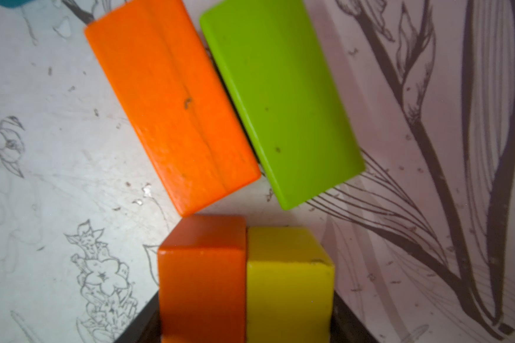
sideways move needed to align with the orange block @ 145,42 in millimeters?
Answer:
29 mm left
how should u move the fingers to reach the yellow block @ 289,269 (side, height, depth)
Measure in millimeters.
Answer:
14 mm right; 32 mm up; 18 mm back
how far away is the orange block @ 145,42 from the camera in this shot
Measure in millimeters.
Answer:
57 mm
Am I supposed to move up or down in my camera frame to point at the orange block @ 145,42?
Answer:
Up
